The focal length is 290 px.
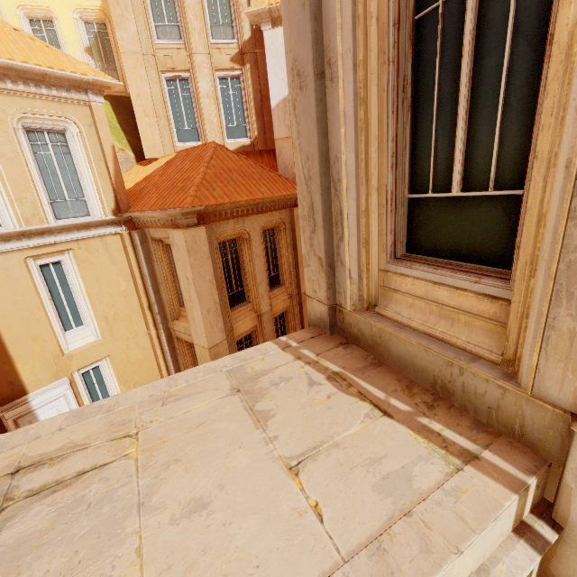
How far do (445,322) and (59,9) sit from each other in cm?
2078

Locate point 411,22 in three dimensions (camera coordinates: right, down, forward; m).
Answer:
(0.98, -2.12, 2.30)

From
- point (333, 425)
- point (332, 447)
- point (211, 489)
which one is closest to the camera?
point (211, 489)

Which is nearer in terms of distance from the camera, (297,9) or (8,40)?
(297,9)

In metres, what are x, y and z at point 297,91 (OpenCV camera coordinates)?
(0.10, -2.02, 2.96)

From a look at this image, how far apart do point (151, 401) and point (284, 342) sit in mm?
1531

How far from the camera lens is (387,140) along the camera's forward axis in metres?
2.58

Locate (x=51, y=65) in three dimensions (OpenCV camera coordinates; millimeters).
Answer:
(-6268, -5910, 7641)

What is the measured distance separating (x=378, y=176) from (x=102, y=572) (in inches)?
130

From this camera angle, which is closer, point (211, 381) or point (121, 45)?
point (211, 381)

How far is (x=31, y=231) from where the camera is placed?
313 inches

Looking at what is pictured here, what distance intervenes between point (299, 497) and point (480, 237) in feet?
7.41

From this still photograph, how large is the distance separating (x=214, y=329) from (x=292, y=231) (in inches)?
220

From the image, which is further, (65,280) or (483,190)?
(65,280)

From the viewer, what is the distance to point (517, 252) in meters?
1.90

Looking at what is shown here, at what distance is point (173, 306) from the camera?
10844 mm

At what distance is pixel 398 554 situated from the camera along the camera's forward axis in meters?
1.42

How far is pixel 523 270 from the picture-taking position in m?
1.79

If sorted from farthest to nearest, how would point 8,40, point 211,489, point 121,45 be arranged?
point 121,45, point 8,40, point 211,489

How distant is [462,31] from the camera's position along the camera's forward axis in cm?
204

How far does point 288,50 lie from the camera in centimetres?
293

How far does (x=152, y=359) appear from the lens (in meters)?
11.6

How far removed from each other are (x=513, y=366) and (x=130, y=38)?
1596cm
